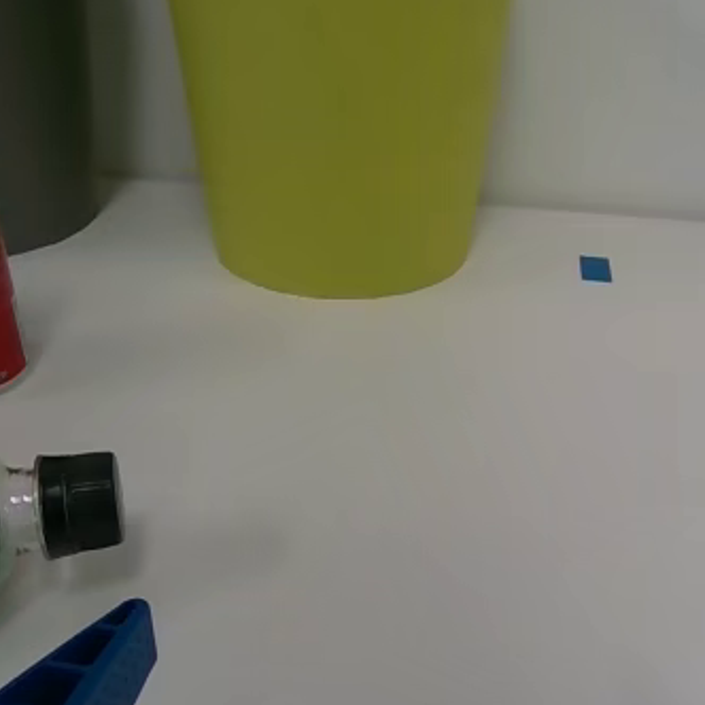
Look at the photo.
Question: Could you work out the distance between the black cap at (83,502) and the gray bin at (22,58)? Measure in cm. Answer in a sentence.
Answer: The 3D distance between the black cap at (83,502) and the gray bin at (22,58) comes to 30.4 cm.

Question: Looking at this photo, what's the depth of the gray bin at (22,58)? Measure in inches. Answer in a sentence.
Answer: Measured from the camera, the gray bin at (22,58) is 17.2 in away.

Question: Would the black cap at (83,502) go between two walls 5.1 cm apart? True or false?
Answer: true

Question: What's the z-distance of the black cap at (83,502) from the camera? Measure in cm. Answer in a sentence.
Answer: Measured from the camera, the black cap at (83,502) is 25.0 cm away.

